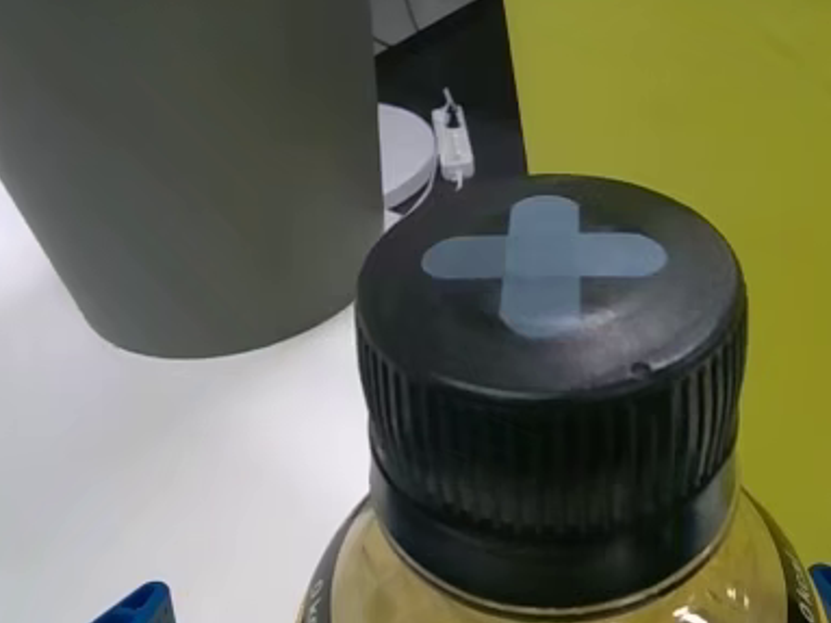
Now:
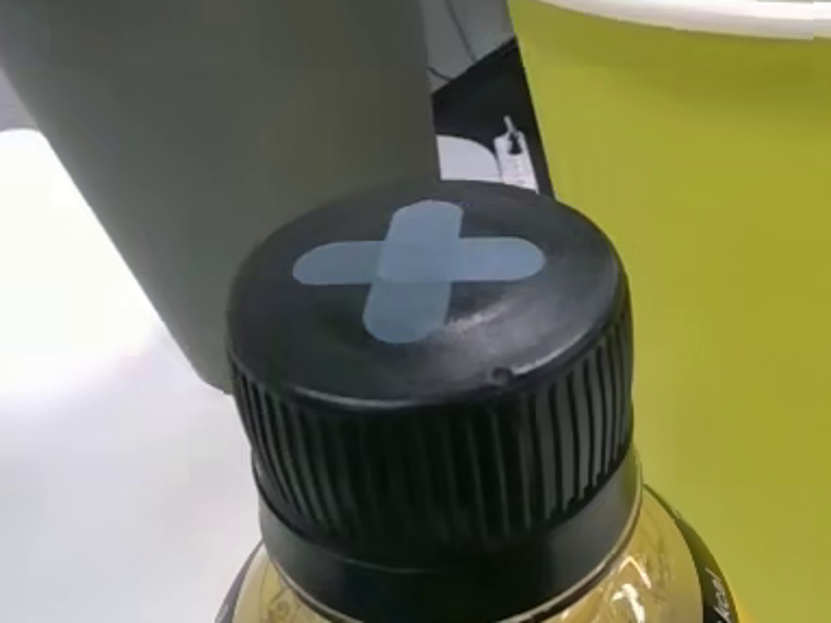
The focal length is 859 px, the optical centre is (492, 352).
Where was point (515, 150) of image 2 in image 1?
[453, 124]
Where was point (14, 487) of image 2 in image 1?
out of view
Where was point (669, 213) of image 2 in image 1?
[681, 123]
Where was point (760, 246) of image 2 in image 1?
[801, 168]
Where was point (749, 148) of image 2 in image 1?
[810, 26]
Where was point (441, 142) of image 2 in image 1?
[381, 110]
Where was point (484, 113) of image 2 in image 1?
[421, 85]
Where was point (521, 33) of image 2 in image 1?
out of view
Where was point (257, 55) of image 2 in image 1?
out of view
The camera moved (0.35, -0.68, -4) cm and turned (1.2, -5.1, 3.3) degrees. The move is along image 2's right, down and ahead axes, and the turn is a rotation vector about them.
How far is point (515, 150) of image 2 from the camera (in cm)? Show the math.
Same point in image 1: (453, 124)
Lens distortion: small
With the camera's turn undone = (453, 124) rotated by (-1.2, 5.1, -3.3) degrees = (517, 144)
Shift in y = 144 - 150 = -6 px, too small to triangulate
Depth by eye: about 217.3 cm
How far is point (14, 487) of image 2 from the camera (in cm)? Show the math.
Same point in image 1: out of view, so can't triangulate
Depth by eye: about 42.7 cm
